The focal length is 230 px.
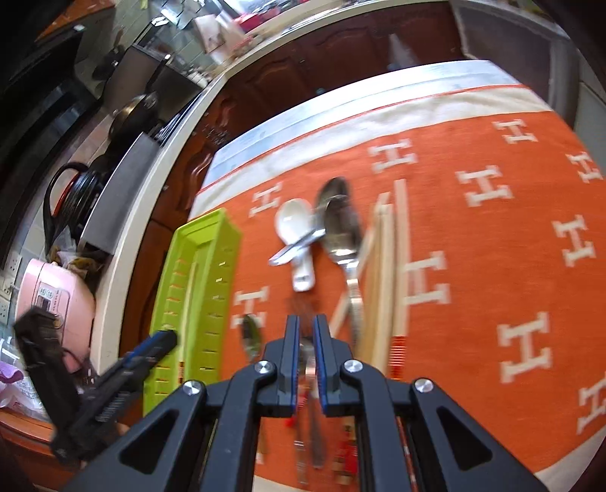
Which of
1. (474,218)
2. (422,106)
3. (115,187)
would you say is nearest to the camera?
(474,218)

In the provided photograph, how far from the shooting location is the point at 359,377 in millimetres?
72

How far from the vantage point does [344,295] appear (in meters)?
0.197

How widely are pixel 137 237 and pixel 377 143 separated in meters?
0.452

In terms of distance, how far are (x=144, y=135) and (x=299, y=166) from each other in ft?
1.673

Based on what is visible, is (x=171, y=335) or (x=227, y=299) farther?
(x=227, y=299)

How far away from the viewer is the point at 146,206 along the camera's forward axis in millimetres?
403

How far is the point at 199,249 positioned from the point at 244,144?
0.249 meters

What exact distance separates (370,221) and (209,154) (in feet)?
2.093

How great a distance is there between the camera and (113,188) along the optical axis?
37.2 cm

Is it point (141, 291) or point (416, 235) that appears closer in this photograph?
point (416, 235)

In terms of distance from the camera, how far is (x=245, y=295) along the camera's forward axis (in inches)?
10.06

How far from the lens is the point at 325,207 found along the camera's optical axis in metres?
0.214

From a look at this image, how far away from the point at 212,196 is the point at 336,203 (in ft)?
0.911

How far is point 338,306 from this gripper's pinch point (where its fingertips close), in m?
0.072

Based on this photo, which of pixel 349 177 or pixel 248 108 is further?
pixel 248 108

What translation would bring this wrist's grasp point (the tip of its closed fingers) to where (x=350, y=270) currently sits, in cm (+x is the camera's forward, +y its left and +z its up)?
(7.0, -4.0, 2.8)

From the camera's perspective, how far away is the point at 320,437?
0.500ft

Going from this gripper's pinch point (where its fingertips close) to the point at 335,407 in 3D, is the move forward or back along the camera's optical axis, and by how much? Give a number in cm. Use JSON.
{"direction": "back", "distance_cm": 6.3}

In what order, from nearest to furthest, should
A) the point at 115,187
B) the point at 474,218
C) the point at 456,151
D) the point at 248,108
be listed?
1. the point at 474,218
2. the point at 456,151
3. the point at 115,187
4. the point at 248,108

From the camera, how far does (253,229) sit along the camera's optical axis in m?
0.293

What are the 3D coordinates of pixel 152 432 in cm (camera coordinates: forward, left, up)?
(4.3, 4.5, -5.1)

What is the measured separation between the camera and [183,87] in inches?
27.40

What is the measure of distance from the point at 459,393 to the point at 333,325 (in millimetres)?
119

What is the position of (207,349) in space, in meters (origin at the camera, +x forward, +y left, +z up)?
(0.220, 0.103, -0.095)

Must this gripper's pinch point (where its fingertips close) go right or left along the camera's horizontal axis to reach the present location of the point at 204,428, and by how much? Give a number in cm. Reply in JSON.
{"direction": "left", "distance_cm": 3.5}

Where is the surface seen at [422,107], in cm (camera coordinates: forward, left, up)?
(23.1, -16.1, 20.7)
